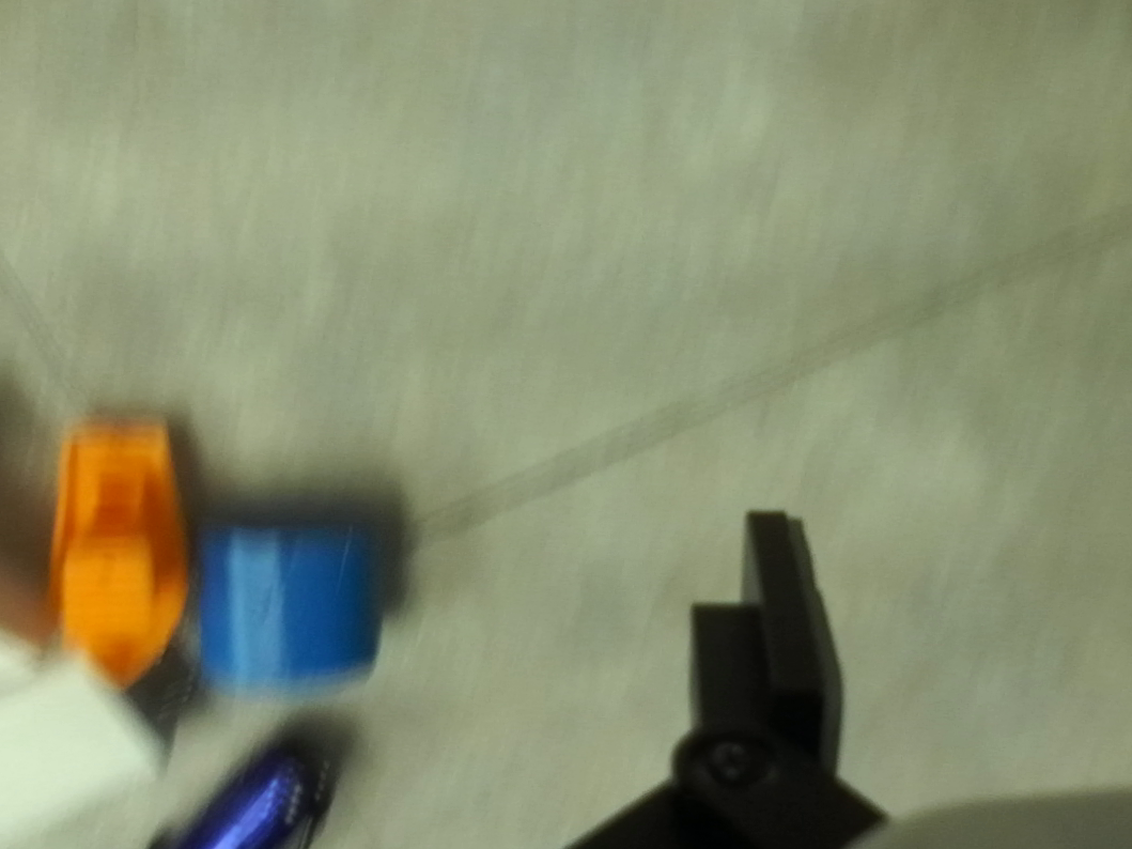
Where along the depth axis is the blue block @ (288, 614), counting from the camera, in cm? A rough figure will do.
28 centimetres
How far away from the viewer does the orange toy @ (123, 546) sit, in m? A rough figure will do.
0.26 metres
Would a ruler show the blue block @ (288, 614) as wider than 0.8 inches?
yes
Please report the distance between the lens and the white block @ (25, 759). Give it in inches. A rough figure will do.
11 inches
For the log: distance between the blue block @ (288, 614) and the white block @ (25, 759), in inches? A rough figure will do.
3 inches
